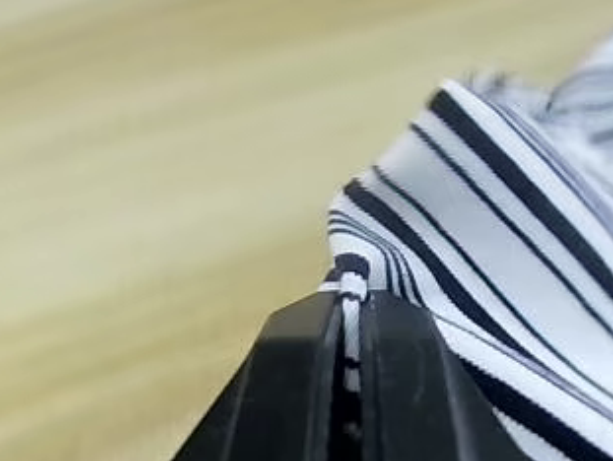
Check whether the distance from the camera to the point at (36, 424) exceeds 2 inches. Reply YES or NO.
YES
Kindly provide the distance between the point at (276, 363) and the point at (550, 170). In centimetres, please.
~9 centimetres
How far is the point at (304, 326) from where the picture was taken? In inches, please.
I'd estimate 3 inches.
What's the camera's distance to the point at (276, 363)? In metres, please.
Approximately 0.07 metres.
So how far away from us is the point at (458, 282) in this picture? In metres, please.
I'd say 0.12 metres.
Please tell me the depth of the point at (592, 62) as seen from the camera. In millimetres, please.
It's 181 millimetres away.
